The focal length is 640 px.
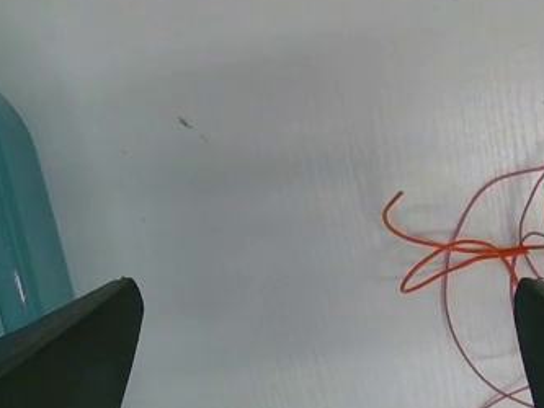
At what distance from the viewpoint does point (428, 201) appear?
28.9cm

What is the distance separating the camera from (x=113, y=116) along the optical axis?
1.028ft

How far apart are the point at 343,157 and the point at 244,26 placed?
0.248ft

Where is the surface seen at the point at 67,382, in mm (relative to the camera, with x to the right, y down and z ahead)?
(-36, 31, 112)

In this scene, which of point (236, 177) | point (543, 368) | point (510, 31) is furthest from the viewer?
point (236, 177)

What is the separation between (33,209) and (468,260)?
20.0cm

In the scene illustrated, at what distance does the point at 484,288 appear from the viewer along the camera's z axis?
0.944 ft

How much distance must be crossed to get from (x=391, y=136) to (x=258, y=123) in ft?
0.203

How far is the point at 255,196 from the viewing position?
0.304 metres

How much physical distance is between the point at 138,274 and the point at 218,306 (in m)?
0.043

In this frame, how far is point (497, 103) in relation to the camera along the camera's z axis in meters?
0.279

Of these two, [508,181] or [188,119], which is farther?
[188,119]

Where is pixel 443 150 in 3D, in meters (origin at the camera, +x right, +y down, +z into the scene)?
(0.076, -0.024, 0.286)

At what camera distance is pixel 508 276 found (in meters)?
0.285

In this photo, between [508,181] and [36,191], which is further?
[36,191]

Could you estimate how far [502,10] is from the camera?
0.905ft

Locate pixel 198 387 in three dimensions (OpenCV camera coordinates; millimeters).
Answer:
(-38, 92, 318)

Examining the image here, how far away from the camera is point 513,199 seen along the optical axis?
28.2cm

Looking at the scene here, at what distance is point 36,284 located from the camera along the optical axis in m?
0.241

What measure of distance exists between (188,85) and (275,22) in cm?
5.0

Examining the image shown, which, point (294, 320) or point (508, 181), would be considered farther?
point (294, 320)

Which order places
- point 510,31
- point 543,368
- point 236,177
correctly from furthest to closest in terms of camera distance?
point 236,177 > point 510,31 > point 543,368

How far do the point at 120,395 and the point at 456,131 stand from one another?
199mm
